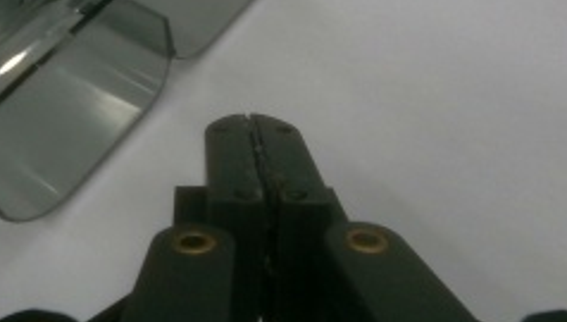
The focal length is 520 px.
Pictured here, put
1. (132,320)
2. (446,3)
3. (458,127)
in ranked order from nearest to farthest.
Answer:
(132,320)
(458,127)
(446,3)

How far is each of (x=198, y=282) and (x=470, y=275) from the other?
9.4cm

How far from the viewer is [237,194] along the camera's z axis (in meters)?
0.078

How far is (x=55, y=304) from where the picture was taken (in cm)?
12.7

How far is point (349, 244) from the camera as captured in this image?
7.3 cm

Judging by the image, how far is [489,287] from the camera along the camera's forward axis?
13.7 cm

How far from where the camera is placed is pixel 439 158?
15.1 cm

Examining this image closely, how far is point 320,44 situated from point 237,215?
10.4 centimetres

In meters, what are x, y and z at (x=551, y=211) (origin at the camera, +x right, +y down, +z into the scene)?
(0.067, 0.012, 0.146)

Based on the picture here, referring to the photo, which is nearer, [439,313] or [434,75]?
[439,313]

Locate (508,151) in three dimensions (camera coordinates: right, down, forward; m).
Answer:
(0.060, -0.003, 0.153)

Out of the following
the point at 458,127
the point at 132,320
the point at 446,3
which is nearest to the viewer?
the point at 132,320

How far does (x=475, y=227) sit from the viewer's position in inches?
5.62

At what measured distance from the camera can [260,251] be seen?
0.254 ft

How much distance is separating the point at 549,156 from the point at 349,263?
0.349 feet

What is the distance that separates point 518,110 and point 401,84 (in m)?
0.032

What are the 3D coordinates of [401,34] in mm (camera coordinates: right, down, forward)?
(37, -41, 171)

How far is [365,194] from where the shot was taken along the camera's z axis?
0.476 ft

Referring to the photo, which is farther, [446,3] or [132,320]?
[446,3]

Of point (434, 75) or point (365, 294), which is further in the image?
point (434, 75)

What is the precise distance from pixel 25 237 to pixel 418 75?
124 millimetres

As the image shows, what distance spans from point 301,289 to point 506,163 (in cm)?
9.4

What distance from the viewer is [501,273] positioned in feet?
0.453
